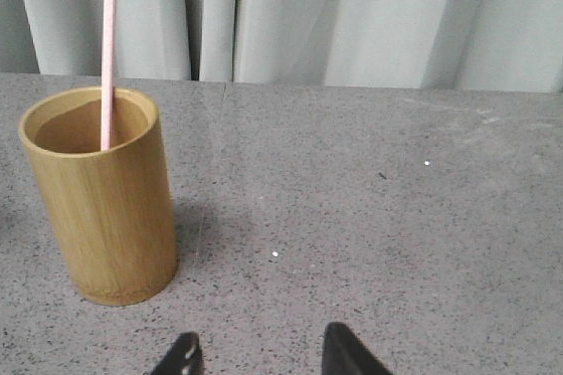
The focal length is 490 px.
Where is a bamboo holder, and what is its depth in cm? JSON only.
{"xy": [107, 198], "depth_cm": 28.5}
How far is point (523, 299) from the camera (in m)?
0.370
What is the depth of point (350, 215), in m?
0.436
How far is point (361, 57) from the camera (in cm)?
62.9
